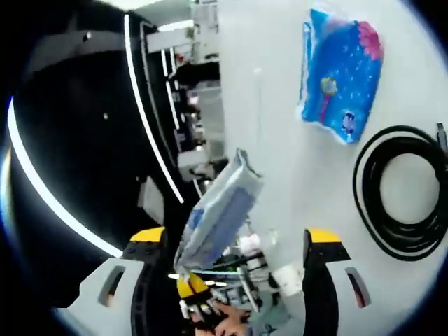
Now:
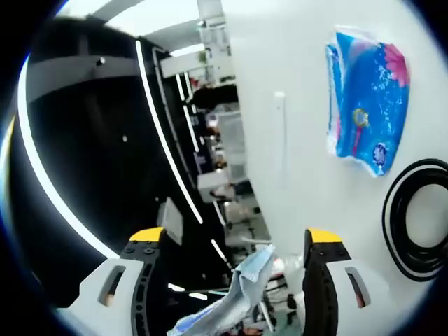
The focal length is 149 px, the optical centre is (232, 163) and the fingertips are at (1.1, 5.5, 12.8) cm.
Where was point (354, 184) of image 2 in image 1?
[324, 153]
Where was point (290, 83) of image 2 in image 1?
[267, 59]
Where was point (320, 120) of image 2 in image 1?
[292, 92]
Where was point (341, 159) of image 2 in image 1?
[307, 124]
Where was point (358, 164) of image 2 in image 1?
[327, 131]
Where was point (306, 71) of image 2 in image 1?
[284, 47]
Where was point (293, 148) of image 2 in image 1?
[267, 121]
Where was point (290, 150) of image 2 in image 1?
[264, 122]
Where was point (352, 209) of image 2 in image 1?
[322, 179]
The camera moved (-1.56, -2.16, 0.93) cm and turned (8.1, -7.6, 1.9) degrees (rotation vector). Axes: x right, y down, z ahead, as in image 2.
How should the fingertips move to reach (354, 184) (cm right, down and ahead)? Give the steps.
In image 1: (324, 153)
Lens distortion: too large to triangulate
Depth ≈ 14.4 cm
Right of the camera ≈ 15.9 cm
Down from the camera ≈ 2.7 cm
Offset = (right, down, depth) − fingertips = (15.9, 2.7, 14.4) − (1.1, 5.5, 12.8) = (14.8, -2.8, 1.6) cm
Between the fingers? no
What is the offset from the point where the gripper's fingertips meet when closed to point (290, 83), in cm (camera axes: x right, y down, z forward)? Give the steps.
In image 1: (267, 59)
Lens distortion: too large to triangulate
Depth ≈ 25.1 cm
Right of the camera ≈ 11.6 cm
Down from the camera ≈ -16.1 cm
Offset = (right, down, depth) − fingertips = (11.6, -16.1, 25.1) − (1.1, 5.5, 12.8) = (10.5, -21.6, 12.3) cm
Between the fingers? no
